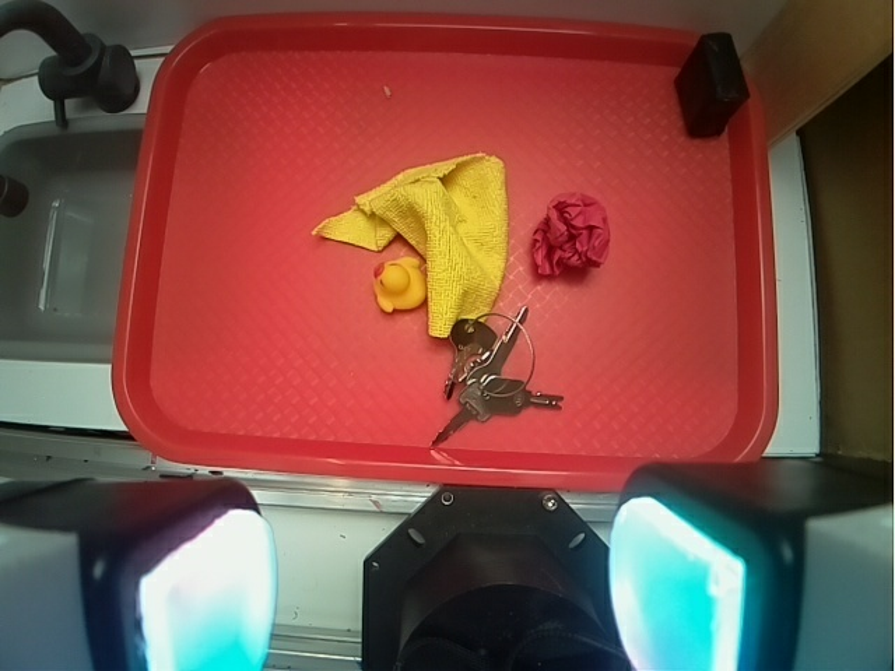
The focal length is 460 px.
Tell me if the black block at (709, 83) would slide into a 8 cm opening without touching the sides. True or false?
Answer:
true
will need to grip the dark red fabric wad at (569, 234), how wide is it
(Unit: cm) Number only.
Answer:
5
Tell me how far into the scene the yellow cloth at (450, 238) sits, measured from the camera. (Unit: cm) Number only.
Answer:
26
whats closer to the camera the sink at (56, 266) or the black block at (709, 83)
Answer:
black block
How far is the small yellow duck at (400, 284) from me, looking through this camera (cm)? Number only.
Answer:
27
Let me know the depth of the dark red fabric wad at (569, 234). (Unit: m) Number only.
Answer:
0.26
